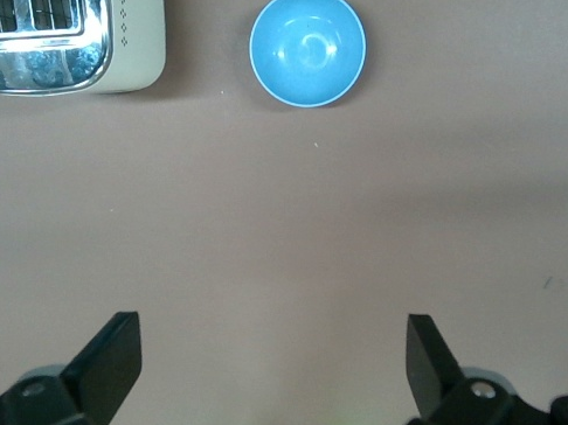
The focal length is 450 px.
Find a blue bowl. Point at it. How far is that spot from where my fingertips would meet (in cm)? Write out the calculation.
Where the fingertips would meet: pixel (273, 341), depth ≈ 16.4 cm
Blue bowl: pixel (306, 46), depth ≈ 56.6 cm
Forward = object depth − fingertip depth = 56.6 − 16.4 = 40.2 cm
Right of the fingertips ≈ 1.7 cm
Down from the fingertips ≈ -21.8 cm
Total distance = √(forward² + right² + down²) = √(40.2² + 1.7² + (-21.8)²) = 45.8 cm
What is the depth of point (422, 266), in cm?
62.7
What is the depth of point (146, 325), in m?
0.66
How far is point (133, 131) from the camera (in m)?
0.61
